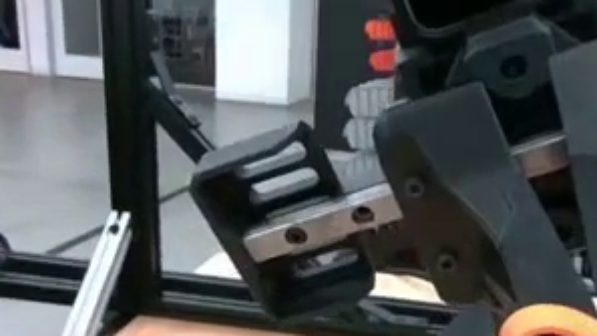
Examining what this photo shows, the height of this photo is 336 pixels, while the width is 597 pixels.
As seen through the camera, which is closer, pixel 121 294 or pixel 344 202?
pixel 344 202

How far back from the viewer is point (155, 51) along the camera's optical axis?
653mm

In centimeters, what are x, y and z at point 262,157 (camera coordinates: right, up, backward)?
(-0.9, 0.2, -18.2)

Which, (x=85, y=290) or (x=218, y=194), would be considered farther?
(x=85, y=290)

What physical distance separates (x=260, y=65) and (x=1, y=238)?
452.4 centimetres

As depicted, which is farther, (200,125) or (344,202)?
(200,125)

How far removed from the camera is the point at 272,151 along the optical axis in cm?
18.2

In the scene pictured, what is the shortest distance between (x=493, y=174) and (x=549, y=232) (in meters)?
0.022

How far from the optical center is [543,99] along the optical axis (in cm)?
16.0

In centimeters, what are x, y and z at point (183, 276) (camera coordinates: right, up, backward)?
(-11.9, -11.8, -73.0)

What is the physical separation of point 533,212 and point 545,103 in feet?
0.141

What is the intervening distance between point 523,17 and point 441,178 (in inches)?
2.17

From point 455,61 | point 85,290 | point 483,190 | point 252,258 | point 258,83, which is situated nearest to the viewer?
point 483,190

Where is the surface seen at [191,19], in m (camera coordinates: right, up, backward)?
(-0.770, 1.123, -5.316)

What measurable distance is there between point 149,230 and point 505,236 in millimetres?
584

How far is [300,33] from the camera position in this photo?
16.937 ft

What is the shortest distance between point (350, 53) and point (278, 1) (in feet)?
3.951

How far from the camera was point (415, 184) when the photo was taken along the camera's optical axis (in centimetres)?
15.3

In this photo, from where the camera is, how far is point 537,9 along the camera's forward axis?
0.168m

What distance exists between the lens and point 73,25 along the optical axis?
5.394 metres

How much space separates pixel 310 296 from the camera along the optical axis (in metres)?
0.200

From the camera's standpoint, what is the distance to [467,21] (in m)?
0.172

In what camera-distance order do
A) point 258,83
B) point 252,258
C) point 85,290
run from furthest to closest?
point 258,83 → point 85,290 → point 252,258
